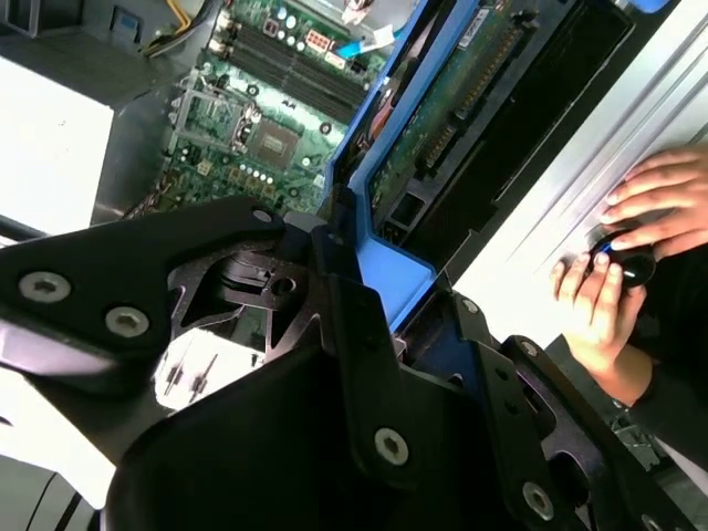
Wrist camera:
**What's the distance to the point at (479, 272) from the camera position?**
52.5 cm

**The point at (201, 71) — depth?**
38.9 cm

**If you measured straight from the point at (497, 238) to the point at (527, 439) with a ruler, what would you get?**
44.3 cm

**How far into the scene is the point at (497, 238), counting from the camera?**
50.0 cm

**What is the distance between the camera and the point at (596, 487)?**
9.0 cm

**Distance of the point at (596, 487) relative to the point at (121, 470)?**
9.0 cm

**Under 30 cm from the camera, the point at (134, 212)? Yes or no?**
No

